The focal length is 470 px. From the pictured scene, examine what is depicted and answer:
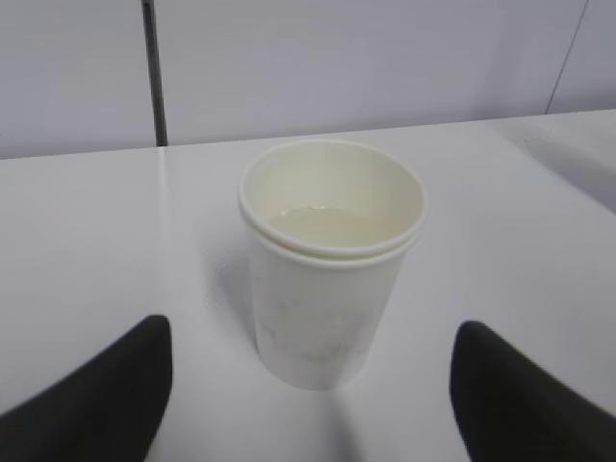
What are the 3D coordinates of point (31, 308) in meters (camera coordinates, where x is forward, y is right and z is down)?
(0.221, -0.128, 0.043)

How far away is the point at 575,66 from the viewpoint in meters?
0.480

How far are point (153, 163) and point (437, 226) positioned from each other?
20.2cm

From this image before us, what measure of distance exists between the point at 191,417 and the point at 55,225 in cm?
15.2

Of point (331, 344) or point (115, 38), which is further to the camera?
point (115, 38)

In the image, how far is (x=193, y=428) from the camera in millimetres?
180

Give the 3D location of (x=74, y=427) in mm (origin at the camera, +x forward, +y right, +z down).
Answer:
(70, -34, 31)

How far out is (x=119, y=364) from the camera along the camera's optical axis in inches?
3.36

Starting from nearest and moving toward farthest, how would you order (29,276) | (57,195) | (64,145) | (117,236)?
(29,276) → (117,236) → (57,195) → (64,145)

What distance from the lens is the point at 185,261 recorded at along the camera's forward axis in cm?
25.7

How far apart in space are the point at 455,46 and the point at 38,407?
16.59 inches

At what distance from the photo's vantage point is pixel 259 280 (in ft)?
0.560

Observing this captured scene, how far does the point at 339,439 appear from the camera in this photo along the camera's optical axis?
0.593ft

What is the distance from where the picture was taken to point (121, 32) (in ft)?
1.035

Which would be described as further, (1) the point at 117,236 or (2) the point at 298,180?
(1) the point at 117,236

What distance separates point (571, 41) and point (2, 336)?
51.1 centimetres

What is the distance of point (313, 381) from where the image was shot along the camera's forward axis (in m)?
0.197

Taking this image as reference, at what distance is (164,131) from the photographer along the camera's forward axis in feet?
1.205

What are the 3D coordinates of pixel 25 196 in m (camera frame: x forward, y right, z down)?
(0.293, -0.173, -0.011)

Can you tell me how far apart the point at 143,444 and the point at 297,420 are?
4.11 inches

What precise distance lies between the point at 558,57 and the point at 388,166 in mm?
369

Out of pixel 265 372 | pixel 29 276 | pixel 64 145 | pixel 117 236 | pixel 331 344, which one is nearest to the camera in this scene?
pixel 331 344
